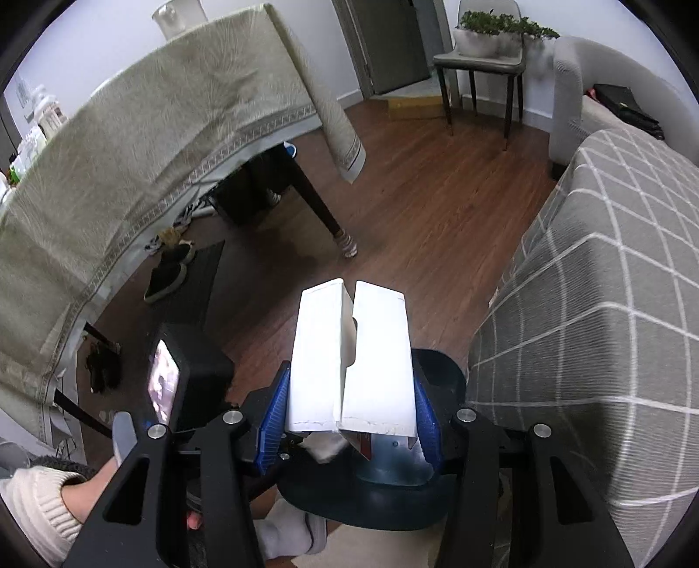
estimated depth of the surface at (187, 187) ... 35.6 cm
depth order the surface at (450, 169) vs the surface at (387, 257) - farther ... The surface at (450, 169)
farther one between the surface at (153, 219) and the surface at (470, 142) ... The surface at (470, 142)
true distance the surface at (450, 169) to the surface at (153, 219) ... 103.8 cm
